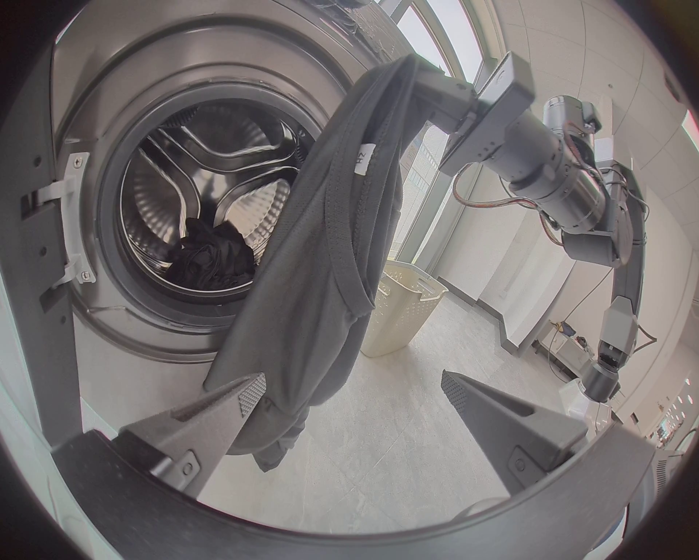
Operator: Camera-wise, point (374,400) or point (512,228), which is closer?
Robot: point (374,400)
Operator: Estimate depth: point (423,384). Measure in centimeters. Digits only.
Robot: 71.1
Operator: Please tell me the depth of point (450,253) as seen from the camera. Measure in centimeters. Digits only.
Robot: 211.0
